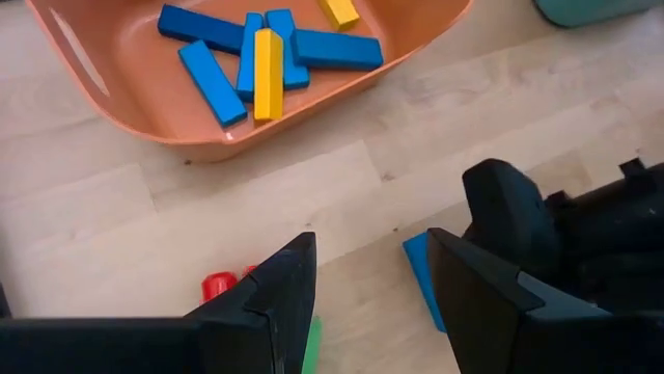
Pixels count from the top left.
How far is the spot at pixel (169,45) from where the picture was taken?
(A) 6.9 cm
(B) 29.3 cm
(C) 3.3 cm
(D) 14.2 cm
(B)
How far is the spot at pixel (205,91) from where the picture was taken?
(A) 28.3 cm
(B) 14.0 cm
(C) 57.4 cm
(A)
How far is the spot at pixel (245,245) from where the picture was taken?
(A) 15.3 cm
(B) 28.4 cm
(B)
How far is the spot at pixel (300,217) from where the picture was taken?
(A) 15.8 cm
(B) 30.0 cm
(B)
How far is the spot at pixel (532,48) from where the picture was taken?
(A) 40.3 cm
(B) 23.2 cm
(A)
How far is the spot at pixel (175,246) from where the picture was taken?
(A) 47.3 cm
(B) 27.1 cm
(B)
